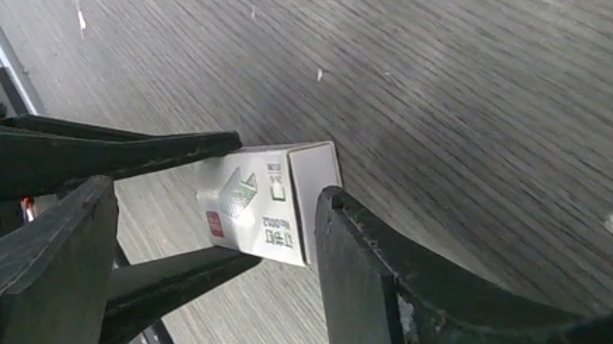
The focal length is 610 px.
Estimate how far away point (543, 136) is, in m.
0.111
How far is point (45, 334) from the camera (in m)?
0.088
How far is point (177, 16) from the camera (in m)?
0.229
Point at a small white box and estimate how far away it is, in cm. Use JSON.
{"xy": [261, 185], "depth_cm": 16.8}
